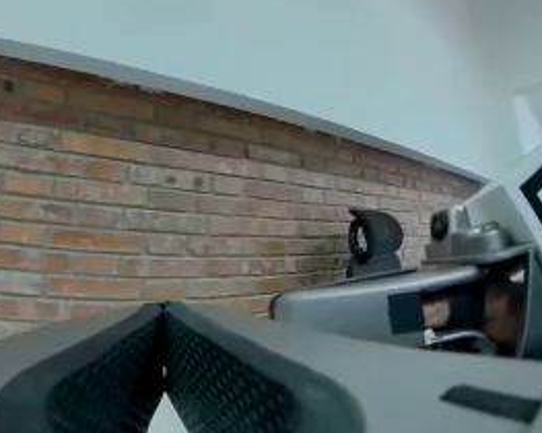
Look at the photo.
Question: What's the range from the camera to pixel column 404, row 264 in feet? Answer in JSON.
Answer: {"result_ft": 5.3}

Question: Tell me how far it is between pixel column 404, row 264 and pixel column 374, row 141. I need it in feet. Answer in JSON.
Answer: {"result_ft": 2.3}

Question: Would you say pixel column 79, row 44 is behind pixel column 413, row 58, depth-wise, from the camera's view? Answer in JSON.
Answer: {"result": false}

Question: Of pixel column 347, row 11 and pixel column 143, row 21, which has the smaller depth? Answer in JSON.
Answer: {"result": "pixel column 143, row 21"}

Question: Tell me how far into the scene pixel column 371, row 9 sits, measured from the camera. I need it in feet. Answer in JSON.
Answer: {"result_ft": 4.0}

